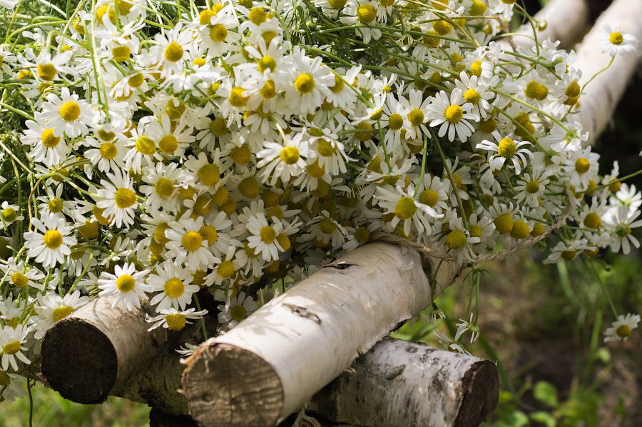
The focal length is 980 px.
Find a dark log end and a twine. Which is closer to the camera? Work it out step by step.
Dark log end: pixel (79, 361), depth: about 42.2 cm
Twine: pixel (482, 258), depth: about 46.6 cm
Comparison: 42.2 < 46.6
Closer to the camera: dark log end
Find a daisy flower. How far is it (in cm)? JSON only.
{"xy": [174, 318], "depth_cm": 42.5}
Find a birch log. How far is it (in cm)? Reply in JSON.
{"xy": [98, 350], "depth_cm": 41.8}
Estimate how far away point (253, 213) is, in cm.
43.8
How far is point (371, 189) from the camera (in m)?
0.451
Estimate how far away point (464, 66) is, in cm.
48.4
